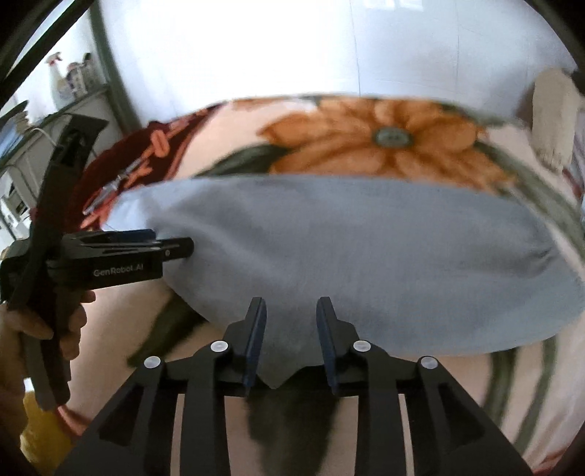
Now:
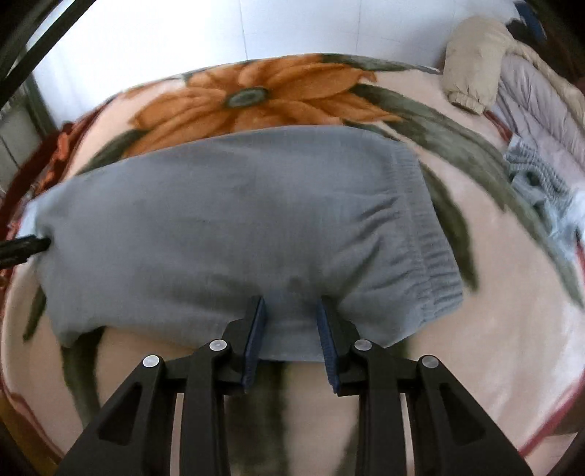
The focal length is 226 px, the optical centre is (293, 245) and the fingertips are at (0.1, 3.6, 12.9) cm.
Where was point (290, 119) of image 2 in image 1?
[444, 171]
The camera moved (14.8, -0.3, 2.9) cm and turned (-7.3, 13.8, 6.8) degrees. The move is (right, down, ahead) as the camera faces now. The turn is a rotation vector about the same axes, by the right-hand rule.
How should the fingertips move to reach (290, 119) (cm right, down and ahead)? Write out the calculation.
In image 1: (444, 171)
Lens distortion: too large to triangulate
Depth ≈ 27.0 cm
Right of the camera ≈ -0.4 cm
Down from the camera ≈ -16.9 cm
Offset = (right, down, depth) − fingertips = (-0.4, -16.9, 27.0) − (0.1, 3.6, 12.9) = (-0.5, -20.5, 14.1) cm
Between the fingers? no
